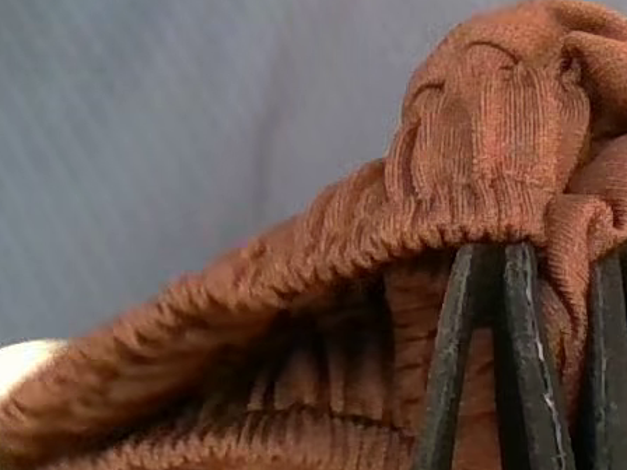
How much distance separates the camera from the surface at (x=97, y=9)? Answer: Approx. 32.0 cm.
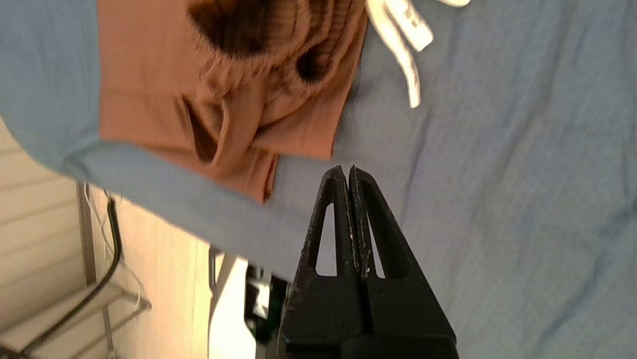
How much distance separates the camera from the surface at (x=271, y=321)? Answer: Approx. 87.7 cm.
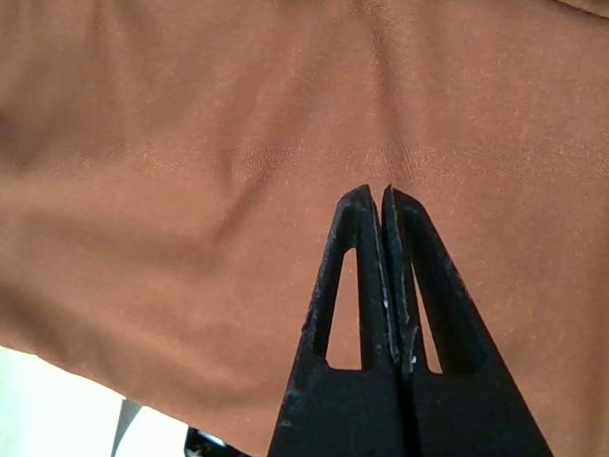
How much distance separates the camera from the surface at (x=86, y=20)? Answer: Approx. 20.8 cm.
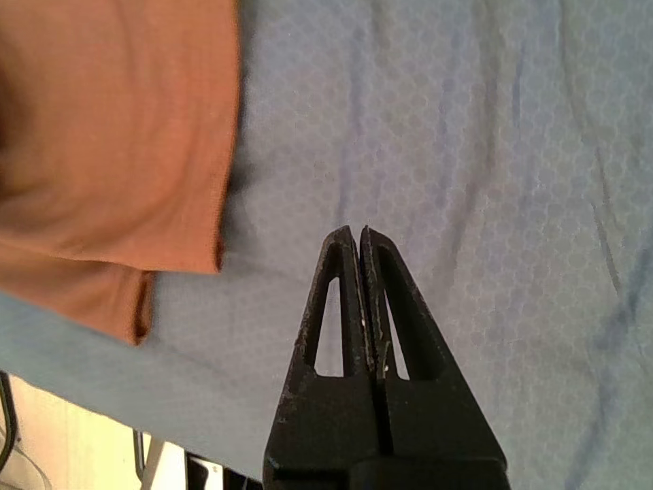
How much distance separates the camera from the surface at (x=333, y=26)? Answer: Approx. 19.8 cm.
